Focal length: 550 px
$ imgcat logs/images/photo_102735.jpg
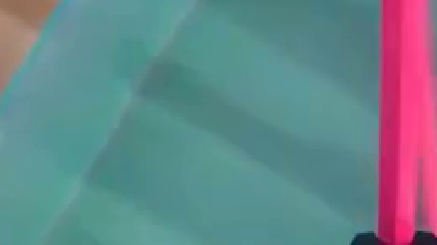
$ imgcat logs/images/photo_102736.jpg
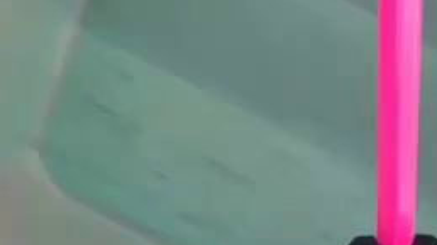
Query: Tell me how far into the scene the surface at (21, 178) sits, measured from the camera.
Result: 208mm
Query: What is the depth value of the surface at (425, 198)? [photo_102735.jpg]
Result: 210mm
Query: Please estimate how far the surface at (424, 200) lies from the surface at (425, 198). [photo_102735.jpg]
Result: 1mm
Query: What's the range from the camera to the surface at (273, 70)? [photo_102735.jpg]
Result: 230mm
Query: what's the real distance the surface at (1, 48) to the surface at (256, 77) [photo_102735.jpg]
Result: 108mm
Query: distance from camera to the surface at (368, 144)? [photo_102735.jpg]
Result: 220mm
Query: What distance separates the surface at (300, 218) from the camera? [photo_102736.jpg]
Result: 179mm
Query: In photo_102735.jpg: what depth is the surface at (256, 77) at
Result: 231mm
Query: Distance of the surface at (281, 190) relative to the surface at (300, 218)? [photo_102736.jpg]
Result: 12mm
